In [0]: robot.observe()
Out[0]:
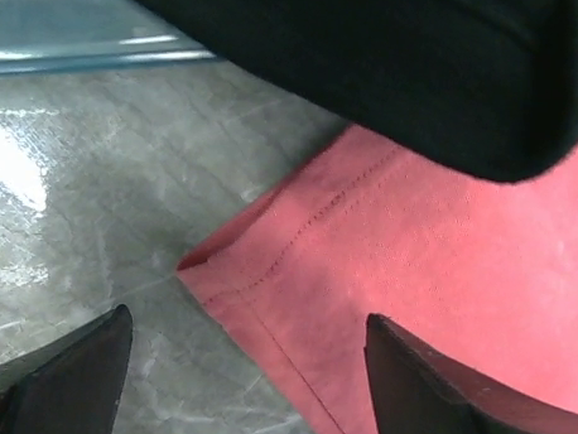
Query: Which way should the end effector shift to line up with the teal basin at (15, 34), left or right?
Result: Left
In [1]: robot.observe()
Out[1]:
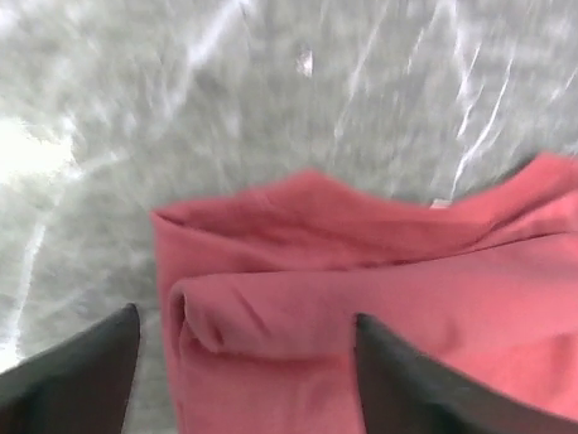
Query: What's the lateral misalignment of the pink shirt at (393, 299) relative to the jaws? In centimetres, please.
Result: 6.4 cm to the right
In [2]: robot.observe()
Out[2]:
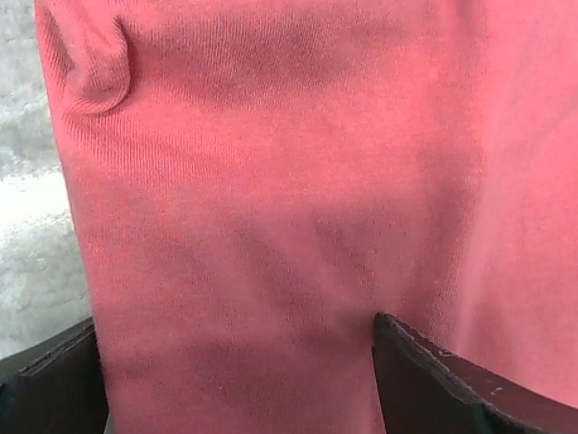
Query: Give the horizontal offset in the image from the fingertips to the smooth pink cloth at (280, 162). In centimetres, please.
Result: 1.0 cm to the right
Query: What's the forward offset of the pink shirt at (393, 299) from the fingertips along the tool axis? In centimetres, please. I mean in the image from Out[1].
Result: Roughly 5.3 cm
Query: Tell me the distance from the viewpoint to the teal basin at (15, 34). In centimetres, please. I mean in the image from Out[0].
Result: Roughly 6.6 cm
